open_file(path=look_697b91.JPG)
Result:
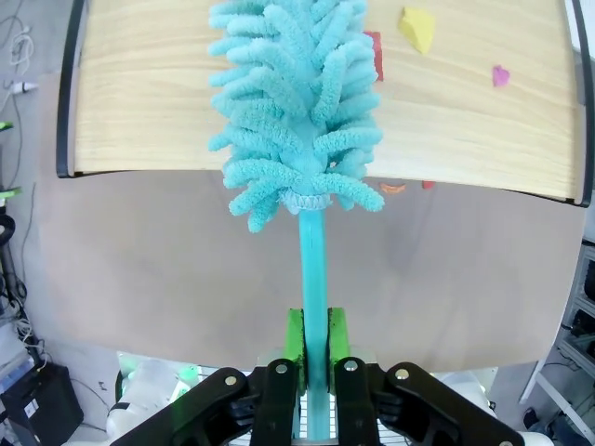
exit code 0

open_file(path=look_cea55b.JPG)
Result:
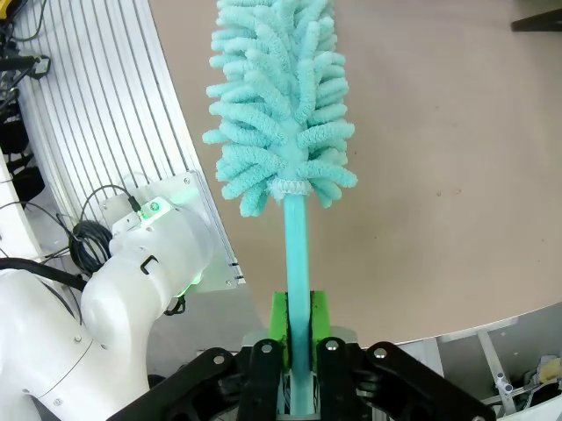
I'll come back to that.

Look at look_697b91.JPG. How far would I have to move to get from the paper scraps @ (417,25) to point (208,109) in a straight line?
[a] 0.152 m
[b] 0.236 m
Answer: [a]
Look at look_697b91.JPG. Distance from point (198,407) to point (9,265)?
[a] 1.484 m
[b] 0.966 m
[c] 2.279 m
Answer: [c]
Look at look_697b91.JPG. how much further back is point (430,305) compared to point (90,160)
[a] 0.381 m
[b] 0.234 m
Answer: [a]
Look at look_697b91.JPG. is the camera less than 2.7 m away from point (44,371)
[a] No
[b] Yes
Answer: [b]
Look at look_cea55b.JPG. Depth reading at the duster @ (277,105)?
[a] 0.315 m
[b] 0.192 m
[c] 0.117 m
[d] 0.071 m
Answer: [c]
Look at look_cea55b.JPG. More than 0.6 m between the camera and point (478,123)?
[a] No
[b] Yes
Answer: [a]
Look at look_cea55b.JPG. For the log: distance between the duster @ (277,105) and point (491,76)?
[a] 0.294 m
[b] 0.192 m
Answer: [a]
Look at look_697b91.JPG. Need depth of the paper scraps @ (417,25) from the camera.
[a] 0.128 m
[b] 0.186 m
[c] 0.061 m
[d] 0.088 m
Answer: [b]
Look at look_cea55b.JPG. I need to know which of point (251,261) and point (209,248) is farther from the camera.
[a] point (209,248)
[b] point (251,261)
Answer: [a]
